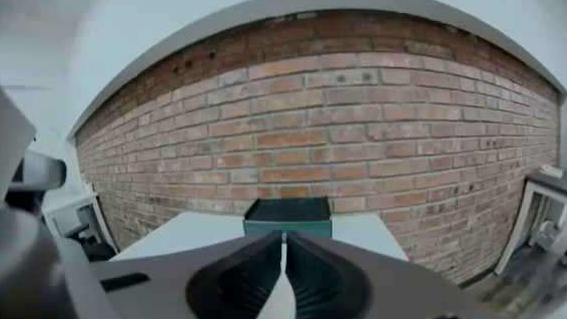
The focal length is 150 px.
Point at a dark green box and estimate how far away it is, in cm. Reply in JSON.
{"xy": [286, 214], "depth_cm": 42.2}
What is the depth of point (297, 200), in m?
0.50
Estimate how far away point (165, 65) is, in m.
0.54
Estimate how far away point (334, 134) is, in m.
0.46
